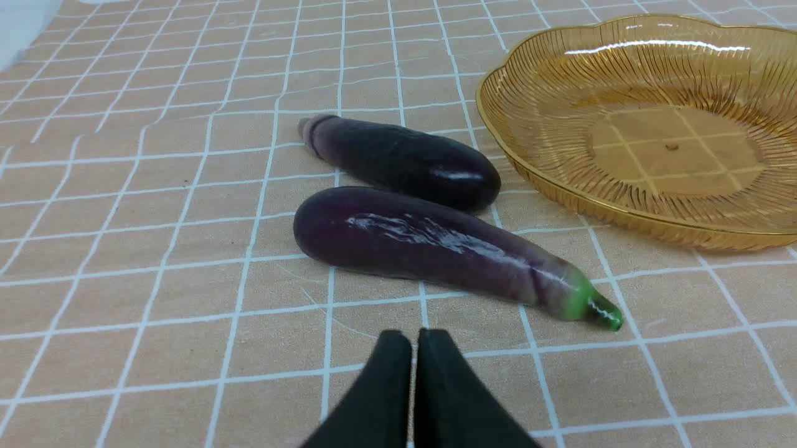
nearest to cam (the amber plate seen at 637,106|the eggplant seen at 372,231) ... eggplant
the eggplant seen at 372,231 grasp width (centimeters) ... 3.7
max dimension of the eggplant seen at 372,231 (centimeters) ... 15.1
